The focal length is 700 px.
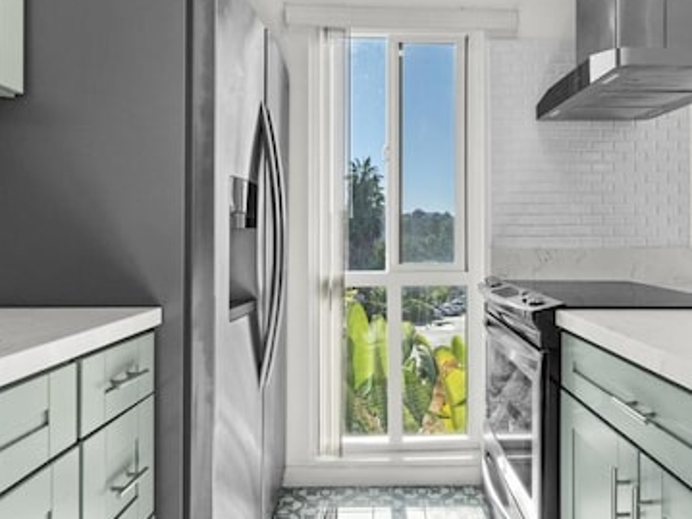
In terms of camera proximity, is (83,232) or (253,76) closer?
(83,232)

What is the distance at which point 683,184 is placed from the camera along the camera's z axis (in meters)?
3.08

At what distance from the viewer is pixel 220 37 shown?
1890 mm

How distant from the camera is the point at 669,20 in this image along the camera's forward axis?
86.5 inches

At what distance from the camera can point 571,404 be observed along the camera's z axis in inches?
70.5

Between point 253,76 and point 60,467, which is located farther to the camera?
point 253,76

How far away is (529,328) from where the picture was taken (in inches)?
80.1

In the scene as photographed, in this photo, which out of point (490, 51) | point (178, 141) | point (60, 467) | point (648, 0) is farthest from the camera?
point (490, 51)

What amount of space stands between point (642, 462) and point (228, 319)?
3.77 feet

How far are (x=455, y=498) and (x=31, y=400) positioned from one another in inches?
85.1

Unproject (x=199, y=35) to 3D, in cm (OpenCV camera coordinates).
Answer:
(-38, -59, 186)

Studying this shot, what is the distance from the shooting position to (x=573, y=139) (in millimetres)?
3088

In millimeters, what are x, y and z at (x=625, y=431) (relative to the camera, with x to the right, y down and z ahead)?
(577, 354, 1399)

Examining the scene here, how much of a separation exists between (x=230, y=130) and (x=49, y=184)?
19.2 inches

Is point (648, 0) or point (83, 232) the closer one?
point (83, 232)

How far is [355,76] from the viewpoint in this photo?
3189 millimetres

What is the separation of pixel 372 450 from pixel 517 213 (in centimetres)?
126

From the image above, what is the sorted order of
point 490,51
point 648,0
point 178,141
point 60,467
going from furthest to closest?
point 490,51, point 648,0, point 178,141, point 60,467

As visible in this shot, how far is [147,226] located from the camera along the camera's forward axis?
186cm

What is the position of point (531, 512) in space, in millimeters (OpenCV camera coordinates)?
(543, 739, 2007)

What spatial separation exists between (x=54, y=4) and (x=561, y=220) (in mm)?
2180

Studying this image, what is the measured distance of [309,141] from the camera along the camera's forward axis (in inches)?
122

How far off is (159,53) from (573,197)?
6.48 feet
